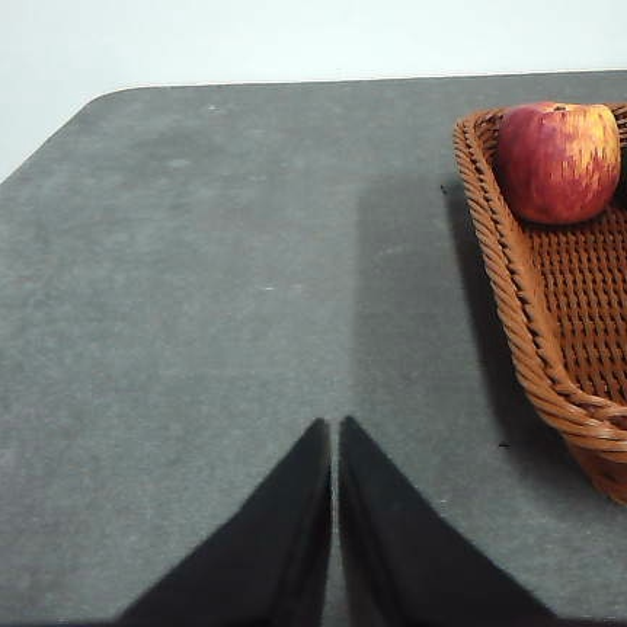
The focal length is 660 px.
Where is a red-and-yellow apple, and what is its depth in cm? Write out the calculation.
Location: (559, 157)
Opposite edges: (557, 104), (557, 223)
Size in the image = 223 - 104 = 119 px
Actual size ≈ 6.7 cm
Distance = focal length * actual size / size in the image = 660 * 6.7 / 119 = 37.2 cm
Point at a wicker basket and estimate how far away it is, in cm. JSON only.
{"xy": [578, 288], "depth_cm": 34.5}
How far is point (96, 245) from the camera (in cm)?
42.6
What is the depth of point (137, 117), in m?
0.655
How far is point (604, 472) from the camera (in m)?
0.230
